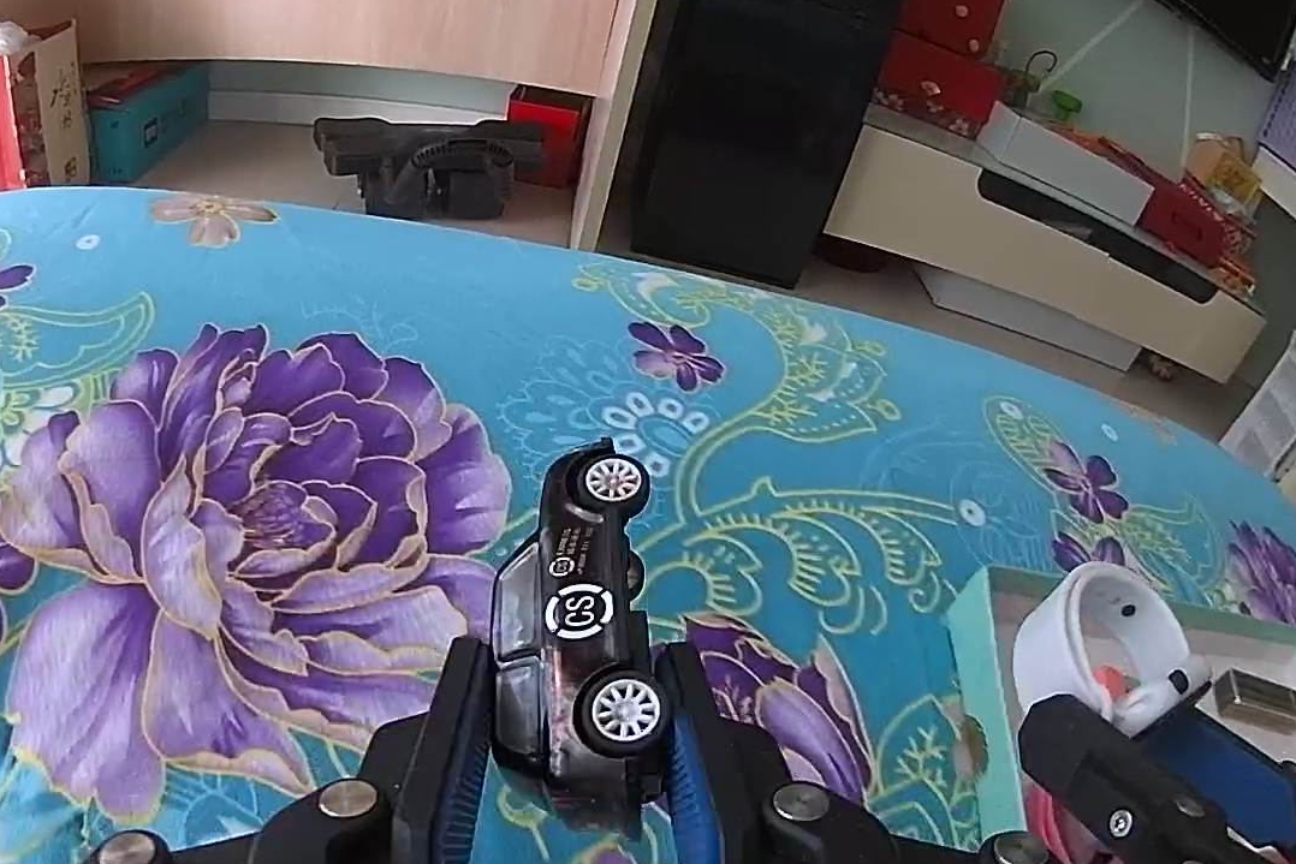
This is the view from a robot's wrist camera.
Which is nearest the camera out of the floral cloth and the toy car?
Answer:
toy car
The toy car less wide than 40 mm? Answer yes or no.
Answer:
yes
